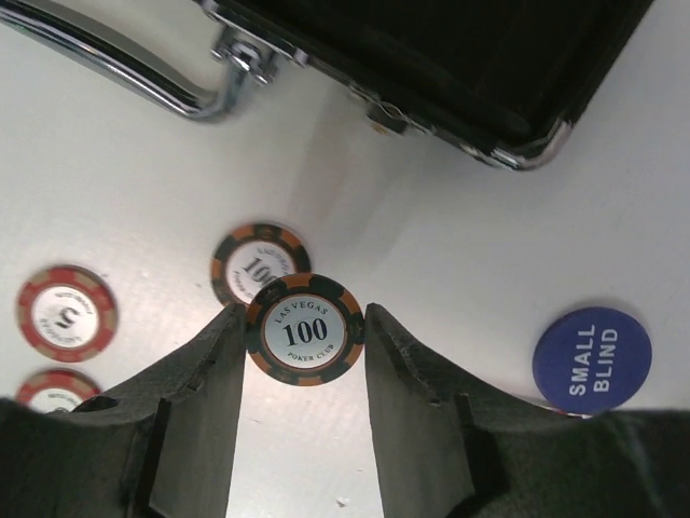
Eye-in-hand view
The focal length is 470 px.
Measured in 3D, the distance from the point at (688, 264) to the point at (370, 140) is 0.137 m.
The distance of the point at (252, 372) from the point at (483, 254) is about 0.105 m.
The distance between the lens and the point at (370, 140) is 0.173 m.
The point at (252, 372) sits 0.192 m from the camera.
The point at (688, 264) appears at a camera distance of 0.194 m.
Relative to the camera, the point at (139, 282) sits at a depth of 0.179 m.
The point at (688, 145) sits 0.183 m from the camera.
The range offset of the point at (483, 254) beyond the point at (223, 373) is 0.088 m.
